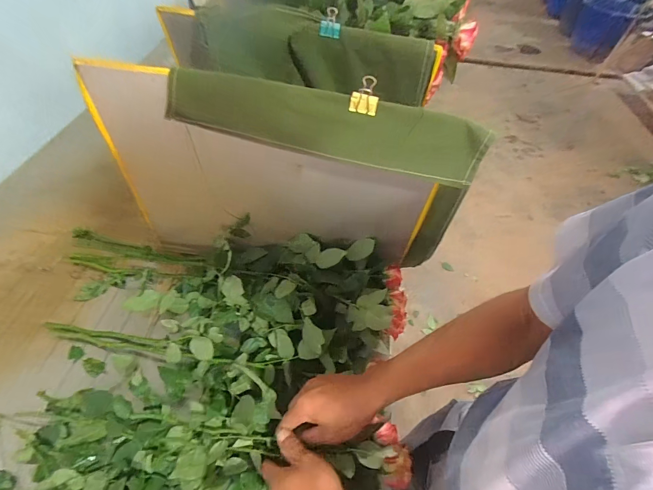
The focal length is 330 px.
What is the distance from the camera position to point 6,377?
0.537 metres

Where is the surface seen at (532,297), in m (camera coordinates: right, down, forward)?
(0.230, 0.059, 0.370)

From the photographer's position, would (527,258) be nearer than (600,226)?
No

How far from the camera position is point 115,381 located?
550mm

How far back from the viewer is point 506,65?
88.39 inches

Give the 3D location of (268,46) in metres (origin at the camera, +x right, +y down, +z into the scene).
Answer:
(-0.101, -0.345, 0.575)

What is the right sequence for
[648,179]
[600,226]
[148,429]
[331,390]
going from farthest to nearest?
[648,179], [148,429], [331,390], [600,226]

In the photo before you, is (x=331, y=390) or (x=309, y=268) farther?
(x=309, y=268)

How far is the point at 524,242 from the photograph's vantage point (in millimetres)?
1700

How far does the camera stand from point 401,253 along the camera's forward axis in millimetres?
626

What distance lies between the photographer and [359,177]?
1.652 feet

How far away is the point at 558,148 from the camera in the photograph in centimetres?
207.7

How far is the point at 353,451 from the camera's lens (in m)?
0.406

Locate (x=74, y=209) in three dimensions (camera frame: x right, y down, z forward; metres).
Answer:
(-0.567, -0.081, 0.746)

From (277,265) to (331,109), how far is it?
12.13 inches

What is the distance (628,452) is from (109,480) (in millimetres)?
586

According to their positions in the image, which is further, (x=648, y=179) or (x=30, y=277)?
(x=648, y=179)

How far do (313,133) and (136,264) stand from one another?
0.485 m

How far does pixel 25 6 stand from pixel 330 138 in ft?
6.177

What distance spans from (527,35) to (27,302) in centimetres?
280.9

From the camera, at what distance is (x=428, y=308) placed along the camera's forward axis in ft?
5.065

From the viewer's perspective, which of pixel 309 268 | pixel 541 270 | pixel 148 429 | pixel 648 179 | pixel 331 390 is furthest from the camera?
pixel 648 179

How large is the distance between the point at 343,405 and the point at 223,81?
421 millimetres
